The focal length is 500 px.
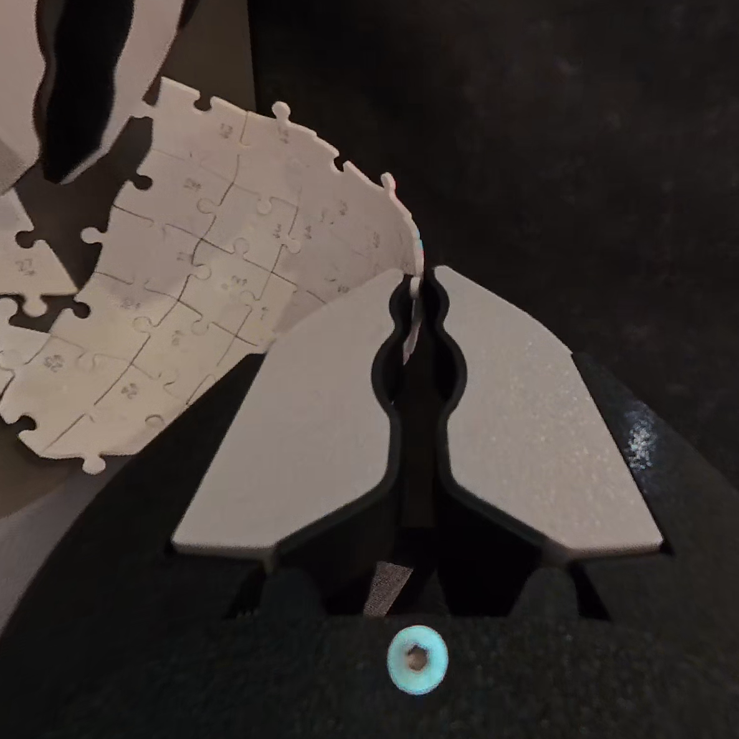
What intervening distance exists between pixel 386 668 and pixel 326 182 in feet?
0.49

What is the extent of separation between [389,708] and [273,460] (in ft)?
0.12

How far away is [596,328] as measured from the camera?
0.766 ft

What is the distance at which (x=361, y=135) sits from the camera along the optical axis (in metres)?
0.25

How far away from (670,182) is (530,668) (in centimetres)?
21.8

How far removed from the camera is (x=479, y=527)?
70 millimetres

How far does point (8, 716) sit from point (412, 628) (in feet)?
0.13

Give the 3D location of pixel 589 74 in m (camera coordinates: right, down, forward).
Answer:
(0.098, -0.132, 0.200)

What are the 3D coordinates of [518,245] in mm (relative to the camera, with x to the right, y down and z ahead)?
(75, -63, 239)

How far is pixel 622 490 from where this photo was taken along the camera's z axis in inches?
2.70

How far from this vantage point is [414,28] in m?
0.23

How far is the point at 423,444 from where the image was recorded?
10.86 inches

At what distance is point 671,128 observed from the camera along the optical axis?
0.19m

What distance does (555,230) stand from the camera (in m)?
0.23

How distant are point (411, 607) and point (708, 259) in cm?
26.0

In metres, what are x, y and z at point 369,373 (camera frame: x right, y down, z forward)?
(0.001, 0.000, 0.091)

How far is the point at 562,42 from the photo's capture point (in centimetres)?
20.1
